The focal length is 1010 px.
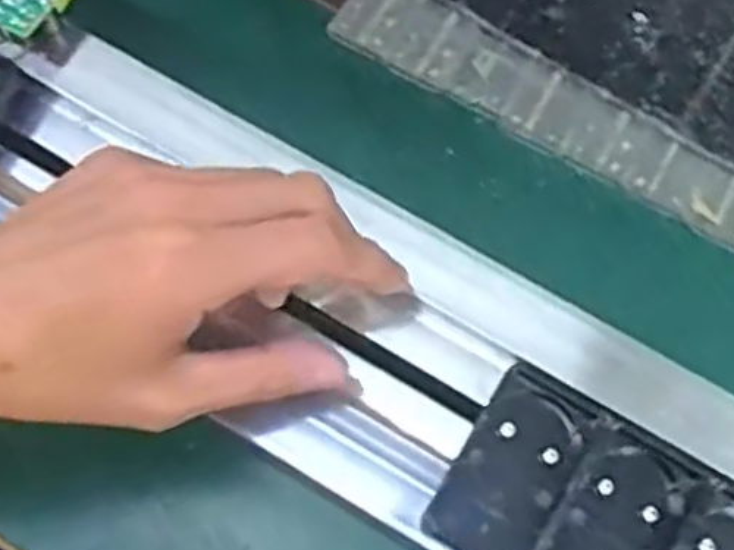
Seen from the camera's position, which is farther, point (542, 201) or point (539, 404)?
point (542, 201)

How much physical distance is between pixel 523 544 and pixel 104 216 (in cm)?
19.0

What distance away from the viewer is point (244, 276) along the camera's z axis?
1.068 ft

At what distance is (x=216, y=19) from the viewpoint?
516mm

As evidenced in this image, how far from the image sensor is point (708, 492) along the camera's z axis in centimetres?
37.9

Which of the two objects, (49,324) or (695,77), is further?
(695,77)

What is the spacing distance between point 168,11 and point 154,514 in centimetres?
24.9

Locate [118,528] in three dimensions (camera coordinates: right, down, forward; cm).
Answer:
(-10.7, 10.9, 45.2)

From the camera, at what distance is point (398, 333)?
438 millimetres

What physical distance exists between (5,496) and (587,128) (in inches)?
12.46

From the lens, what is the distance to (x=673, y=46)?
0.49 metres

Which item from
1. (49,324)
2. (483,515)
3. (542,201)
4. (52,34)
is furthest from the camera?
(542,201)

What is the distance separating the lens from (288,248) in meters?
0.33

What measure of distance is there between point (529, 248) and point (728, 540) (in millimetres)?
160

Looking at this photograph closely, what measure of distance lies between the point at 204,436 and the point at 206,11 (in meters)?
0.21

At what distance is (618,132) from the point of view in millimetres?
483

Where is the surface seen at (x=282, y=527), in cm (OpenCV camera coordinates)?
(-3.6, 10.8, 44.7)

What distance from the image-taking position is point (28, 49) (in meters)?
0.44

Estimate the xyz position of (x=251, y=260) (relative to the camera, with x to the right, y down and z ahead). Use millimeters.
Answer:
(-37, -5, 326)

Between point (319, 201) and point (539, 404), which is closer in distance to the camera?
point (319, 201)

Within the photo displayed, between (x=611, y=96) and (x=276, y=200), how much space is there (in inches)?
8.70

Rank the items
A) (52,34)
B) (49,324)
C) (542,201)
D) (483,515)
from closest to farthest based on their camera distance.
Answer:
1. (49,324)
2. (483,515)
3. (52,34)
4. (542,201)

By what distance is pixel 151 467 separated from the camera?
0.47 m
